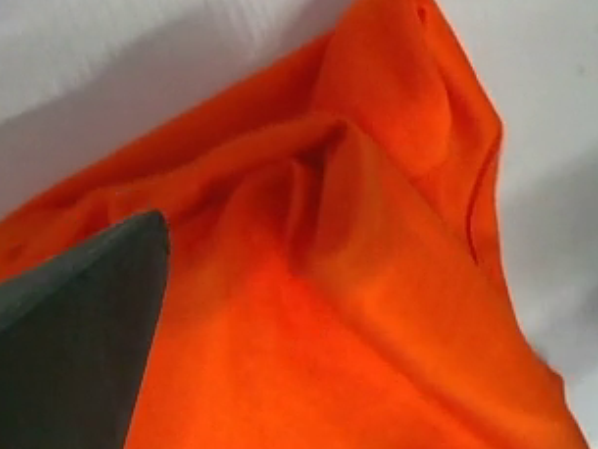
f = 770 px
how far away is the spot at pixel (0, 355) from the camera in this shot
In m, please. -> Maybe 0.096 meters.
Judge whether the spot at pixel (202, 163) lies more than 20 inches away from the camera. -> No.
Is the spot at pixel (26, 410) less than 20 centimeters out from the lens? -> Yes.
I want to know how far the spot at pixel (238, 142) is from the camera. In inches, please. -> Maybe 8.9 inches.
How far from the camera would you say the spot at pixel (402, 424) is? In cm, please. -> Depth: 28.0 centimeters.
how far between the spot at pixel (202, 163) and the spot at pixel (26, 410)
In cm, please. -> ~12.7 centimeters
